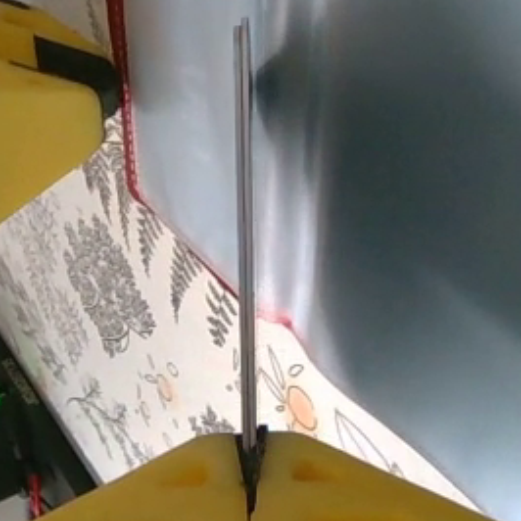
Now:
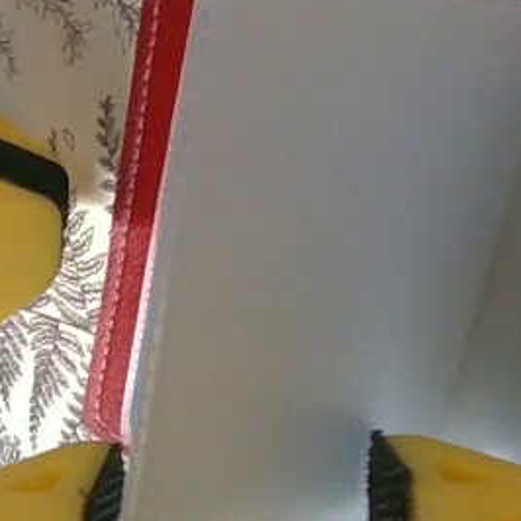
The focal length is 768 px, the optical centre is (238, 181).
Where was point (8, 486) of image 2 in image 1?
on the gripper
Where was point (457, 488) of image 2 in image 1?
on the gripper
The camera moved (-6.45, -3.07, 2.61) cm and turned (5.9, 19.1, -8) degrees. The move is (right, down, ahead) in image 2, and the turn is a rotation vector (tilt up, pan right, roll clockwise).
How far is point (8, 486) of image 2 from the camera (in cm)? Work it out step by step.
Match in image 1: it moves with the camera, so can't triangulate
Depth ≈ 7.7 cm
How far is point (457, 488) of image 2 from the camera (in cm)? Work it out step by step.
Match in image 1: it moves with the camera, so can't triangulate
Depth ≈ 7.4 cm
